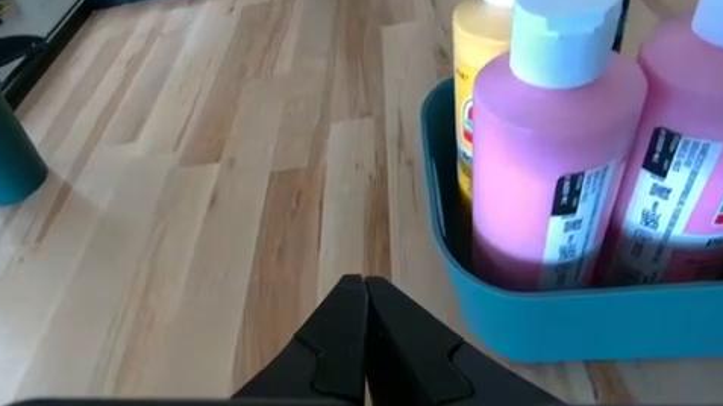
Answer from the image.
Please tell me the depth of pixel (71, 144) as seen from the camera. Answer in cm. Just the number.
44.4
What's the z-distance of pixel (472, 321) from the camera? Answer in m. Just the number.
0.221
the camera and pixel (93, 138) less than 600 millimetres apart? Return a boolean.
true
